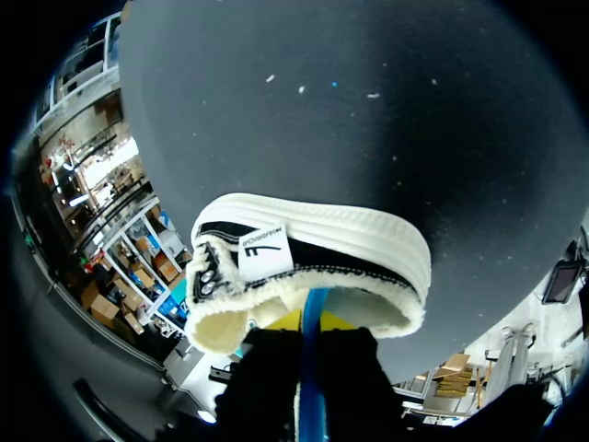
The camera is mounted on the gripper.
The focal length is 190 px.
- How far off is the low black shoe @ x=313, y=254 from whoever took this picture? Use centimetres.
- around 11.2cm
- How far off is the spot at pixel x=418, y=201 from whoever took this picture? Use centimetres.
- around 9.4cm
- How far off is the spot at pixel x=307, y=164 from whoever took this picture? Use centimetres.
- around 11.8cm
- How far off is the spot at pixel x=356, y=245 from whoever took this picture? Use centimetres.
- around 10.4cm
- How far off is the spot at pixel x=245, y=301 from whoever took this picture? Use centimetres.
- around 10.6cm
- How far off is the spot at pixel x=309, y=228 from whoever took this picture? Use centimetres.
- around 12.2cm
